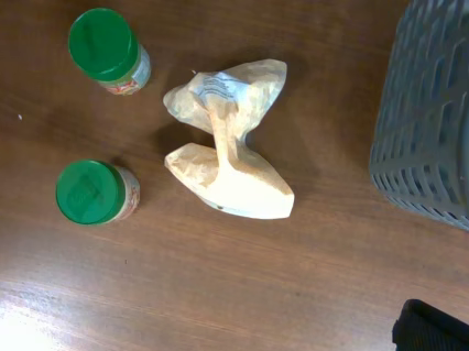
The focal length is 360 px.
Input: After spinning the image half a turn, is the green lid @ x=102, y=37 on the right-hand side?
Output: yes
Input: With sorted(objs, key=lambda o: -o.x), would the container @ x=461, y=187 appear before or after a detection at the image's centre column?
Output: before
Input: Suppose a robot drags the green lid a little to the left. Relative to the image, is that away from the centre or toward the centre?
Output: away from the centre
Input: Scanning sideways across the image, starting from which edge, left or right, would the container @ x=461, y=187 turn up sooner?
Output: right
